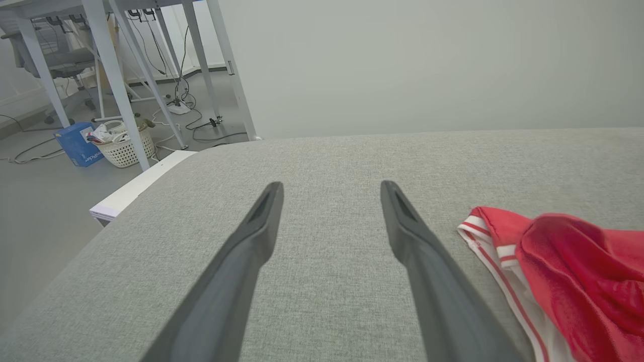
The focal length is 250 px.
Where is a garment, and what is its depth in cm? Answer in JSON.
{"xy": [568, 272], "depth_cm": 14.3}
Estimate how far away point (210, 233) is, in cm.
26.2
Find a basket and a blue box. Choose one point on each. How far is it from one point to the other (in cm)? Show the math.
Basket: pixel (123, 148), depth ≈ 119.1 cm
Blue box: pixel (76, 148), depth ≈ 126.8 cm
Gap in the image plane ≈ 34.3 cm
Depth gap = 126.8 - 119.1 = 7.7 cm
Total distance = √(gap in the image plane² + depth gap²) = √(34.3² + 7.7²) = 35.2 cm
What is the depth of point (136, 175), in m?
1.184
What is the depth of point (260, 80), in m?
0.633
